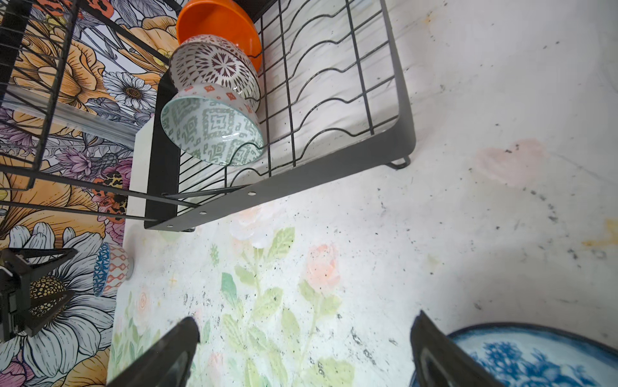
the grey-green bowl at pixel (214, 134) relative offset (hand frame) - Left: 5 in, up: 1 in and forward: 10 in.
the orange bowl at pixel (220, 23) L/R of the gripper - Left.
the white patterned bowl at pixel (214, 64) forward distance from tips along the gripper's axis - 12 in.
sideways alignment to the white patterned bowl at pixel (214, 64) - Left: 5 in.
